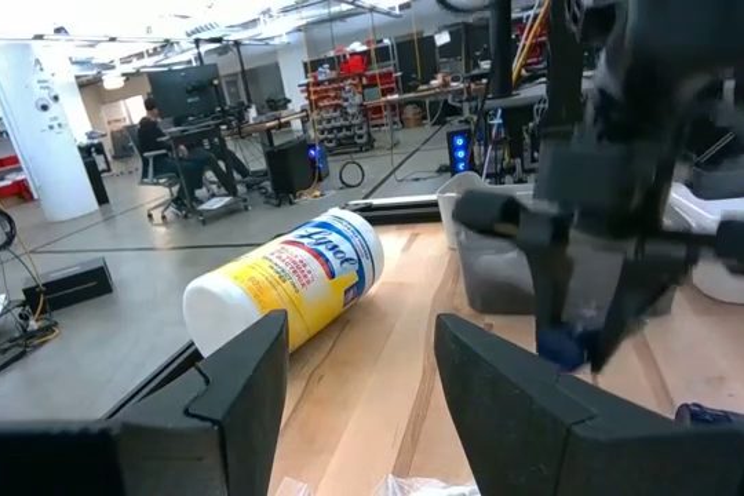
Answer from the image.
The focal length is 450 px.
**Find the left/right offset of the yellow-and-white canister at 284,276 relative to the tips of the gripper. Tell me briefly.**
Should be 47 millimeters left.

**remaining TCP advance to the yellow-and-white canister at 284,276? Tell me briefly.**
The yellow-and-white canister at 284,276: 299 millimeters.

